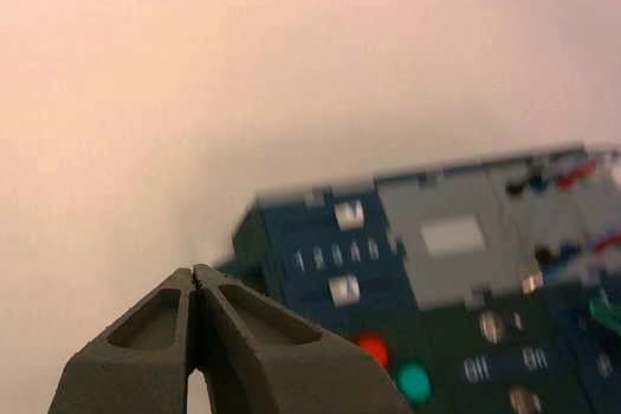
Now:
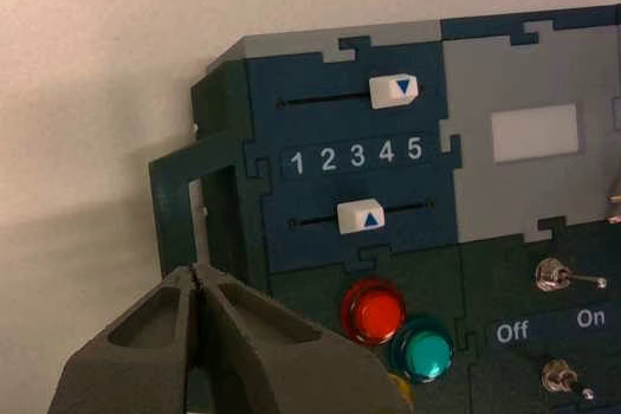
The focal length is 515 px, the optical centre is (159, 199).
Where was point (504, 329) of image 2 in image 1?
[468, 363]
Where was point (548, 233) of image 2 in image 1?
[481, 299]
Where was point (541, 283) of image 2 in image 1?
[486, 330]
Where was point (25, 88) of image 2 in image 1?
[126, 244]
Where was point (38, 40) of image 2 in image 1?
[133, 216]
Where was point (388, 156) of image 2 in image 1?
[357, 255]
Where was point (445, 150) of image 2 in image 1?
[394, 250]
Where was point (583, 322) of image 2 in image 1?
[528, 356]
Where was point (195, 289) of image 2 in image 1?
on the gripper
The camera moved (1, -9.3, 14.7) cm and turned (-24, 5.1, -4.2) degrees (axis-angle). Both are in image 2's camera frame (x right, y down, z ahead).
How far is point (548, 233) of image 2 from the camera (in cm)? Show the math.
Same point in image 1: (481, 299)
Lens distortion: small
Corrected for the turn = (481, 299) rotated by (24, -5.1, 4.2) degrees = (420, 101)
Shift in y = 101 - 233 = -132 px
Pixels from centre = 101 - 199 = -98 px
Depth = (focal length * move down - pixels from centre * move ahead) / shift = (515 * (-9.3) - (-98) * 14.7) / (-132) = (-4789.5 - (-1440.6)) / (-132) = -3348.9 / (-132) = 25.4 cm
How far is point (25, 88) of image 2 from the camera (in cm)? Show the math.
Same point in image 1: (126, 244)
Lens distortion: small
Corrected for the turn = (126, 244) rotated by (24, -5.1, 4.2) degrees = (81, 16)
Shift in y = 16 - 88 = -72 px
Pixels from centre = 16 - 199 = -183 px
Depth = (focal length * move down - pixels from centre * move ahead) / shift = (515 * (-9.3) - (-183) * 14.7) / (-72) = (-4789.5 - (-2690.1)) / (-72) = -2099.4 / (-72) = 29.2 cm
